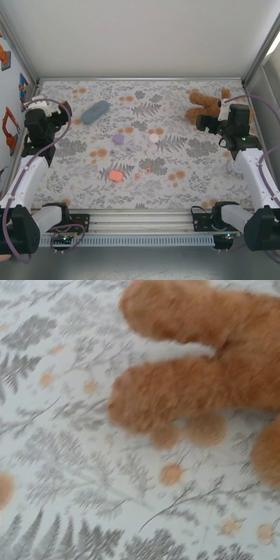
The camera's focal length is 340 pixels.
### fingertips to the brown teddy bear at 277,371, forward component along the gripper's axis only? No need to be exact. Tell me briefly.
Something like 7 in.

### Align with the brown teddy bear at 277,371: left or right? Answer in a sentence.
For the brown teddy bear at 277,371, it's right.

